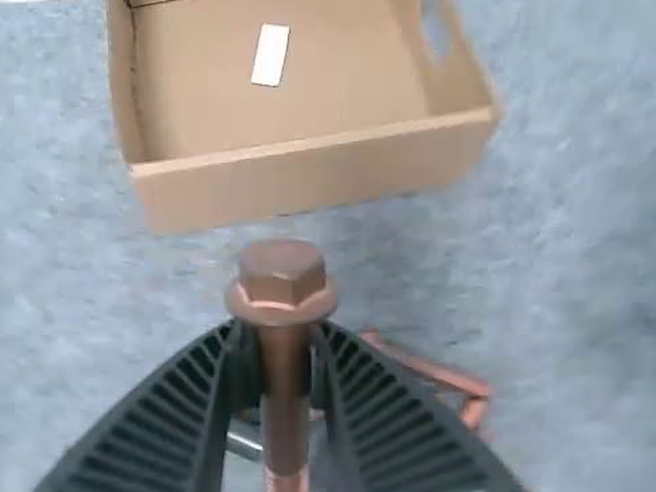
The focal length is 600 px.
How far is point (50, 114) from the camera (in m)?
0.376
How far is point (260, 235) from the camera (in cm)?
34.7
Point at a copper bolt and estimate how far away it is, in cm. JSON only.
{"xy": [278, 295], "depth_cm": 11.6}
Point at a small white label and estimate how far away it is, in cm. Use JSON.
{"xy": [270, 54], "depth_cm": 40.4}
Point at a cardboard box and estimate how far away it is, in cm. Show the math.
Pixel: (289, 172)
Edge pixels: (109, 80), (459, 27)
Size in pixels = sqrt((459 - 109)^2 + (80 - 27)^2) = 354 px
Real size ≈ 19.6 cm
Depth = focal length * real size / size in pixels = 600 * 19.6 / 354 = 33.2 cm
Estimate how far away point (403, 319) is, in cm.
33.1
